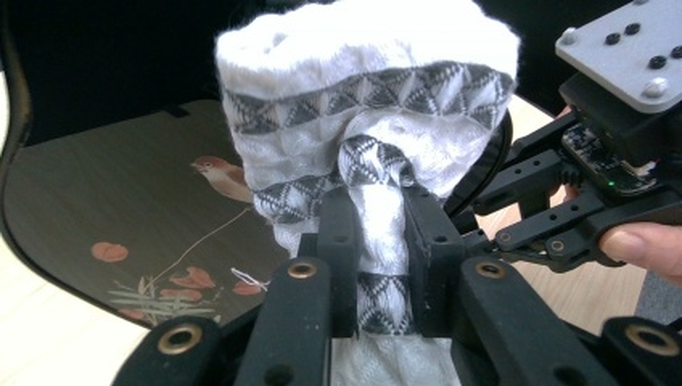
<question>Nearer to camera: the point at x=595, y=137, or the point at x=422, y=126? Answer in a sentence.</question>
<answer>The point at x=595, y=137 and the point at x=422, y=126 differ in depth, and the closer of them is the point at x=422, y=126.</answer>
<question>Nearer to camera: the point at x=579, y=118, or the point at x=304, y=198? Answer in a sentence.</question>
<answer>The point at x=579, y=118 and the point at x=304, y=198 differ in depth, and the closer of them is the point at x=304, y=198.</answer>
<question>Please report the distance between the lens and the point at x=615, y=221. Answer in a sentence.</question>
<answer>The photo places the point at x=615, y=221 at a depth of 6 in.</answer>
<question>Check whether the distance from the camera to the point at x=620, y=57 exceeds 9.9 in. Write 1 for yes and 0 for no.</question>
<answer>0</answer>
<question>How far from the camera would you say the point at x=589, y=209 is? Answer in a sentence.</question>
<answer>The z-distance from the camera to the point at x=589, y=209 is 6 in.</answer>
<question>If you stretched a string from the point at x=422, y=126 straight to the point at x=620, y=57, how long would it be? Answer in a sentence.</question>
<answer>The segment joining the point at x=422, y=126 and the point at x=620, y=57 has a length of 5 in.</answer>
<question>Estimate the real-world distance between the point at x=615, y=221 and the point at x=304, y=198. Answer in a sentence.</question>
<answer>The 3D distance between the point at x=615, y=221 and the point at x=304, y=198 comes to 6 in.</answer>
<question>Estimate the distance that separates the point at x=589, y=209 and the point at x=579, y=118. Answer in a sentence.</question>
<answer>The straight-line distance between the point at x=589, y=209 and the point at x=579, y=118 is 2 in.</answer>
